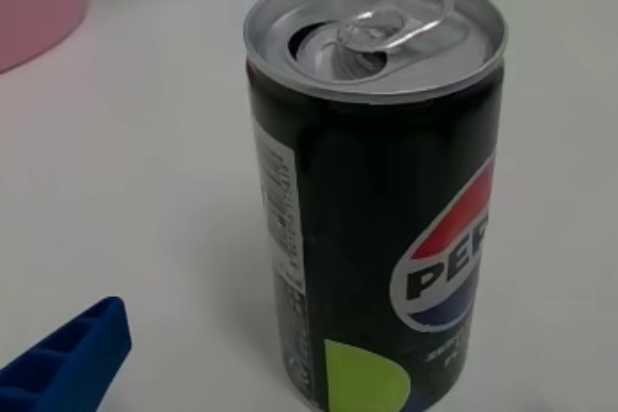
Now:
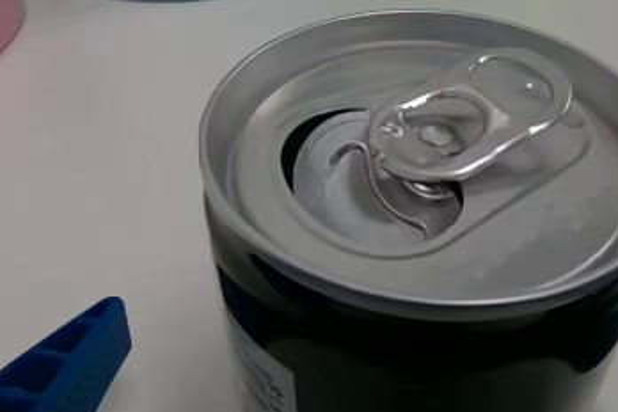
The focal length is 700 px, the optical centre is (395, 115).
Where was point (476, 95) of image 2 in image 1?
[398, 9]
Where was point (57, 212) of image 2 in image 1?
[127, 144]
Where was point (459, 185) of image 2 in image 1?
[385, 55]
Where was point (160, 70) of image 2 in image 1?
[202, 43]
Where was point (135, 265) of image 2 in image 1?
[188, 180]
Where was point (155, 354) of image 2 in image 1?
[205, 236]
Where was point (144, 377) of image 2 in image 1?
[197, 250]
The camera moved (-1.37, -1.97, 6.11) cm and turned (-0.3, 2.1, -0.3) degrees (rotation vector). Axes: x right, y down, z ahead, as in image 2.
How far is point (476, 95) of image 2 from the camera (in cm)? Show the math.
Same point in image 1: (398, 9)
Lens distortion: small
With the camera's turn undone = (398, 9) rotated by (0.3, -2.1, 0.3) degrees = (373, 5)
Parallax in x = 373 − 476 = -103 px
Pixels from centre = 373 − 395 = -22 px
Depth = (focal length × move right − pixels from centre × move ahead) / parallax = (700 × (-1.37) − (-22) × 6.11) / (-103) = (-959 − (-134.42)) / (-103) = -824.58 / (-103) = 8.0 cm
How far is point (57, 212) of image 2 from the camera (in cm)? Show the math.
Same point in image 1: (127, 144)
Lens distortion: small
With the camera's turn undone = (127, 144) rotated by (0.3, -2.1, 0.3) degrees = (97, 139)
Parallax in y = 139 − 212 = -73 px
Pixels from centre = 139 − 115 = 24 px
Depth = (focal length × move down − pixels from centre × move ahead) / parallax = (700 × (-1.97) − 24 × 6.11) / (-73) = (-1379 − 146.64) / (-73) = -1525.64 / (-73) = 20.9 cm
